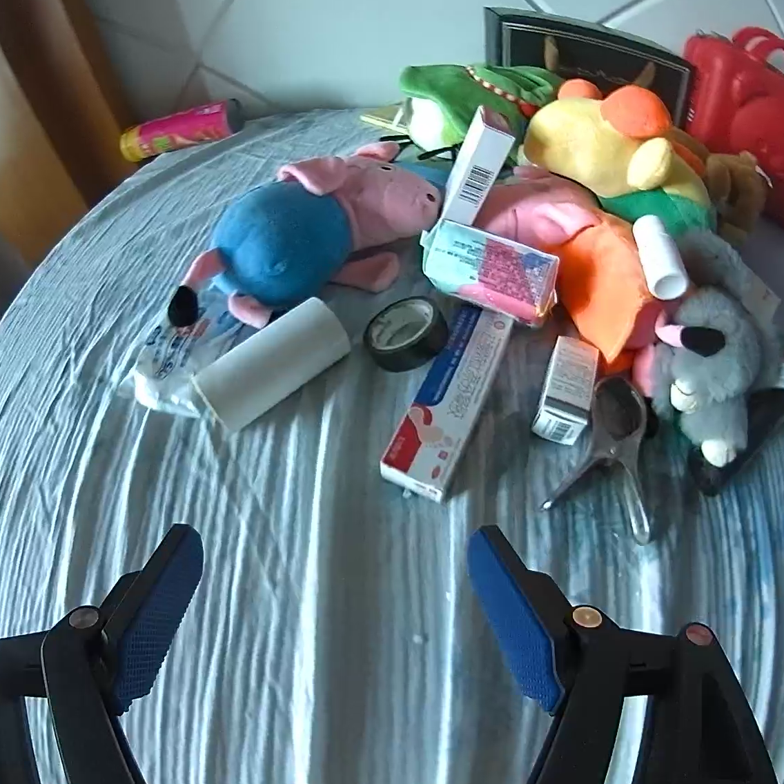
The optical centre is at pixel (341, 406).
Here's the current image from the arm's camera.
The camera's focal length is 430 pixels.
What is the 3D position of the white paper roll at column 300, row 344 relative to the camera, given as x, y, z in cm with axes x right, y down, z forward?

(-2.2, -4.4, 26.2)

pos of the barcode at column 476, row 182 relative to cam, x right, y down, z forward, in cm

(9.5, -15.7, 24.6)

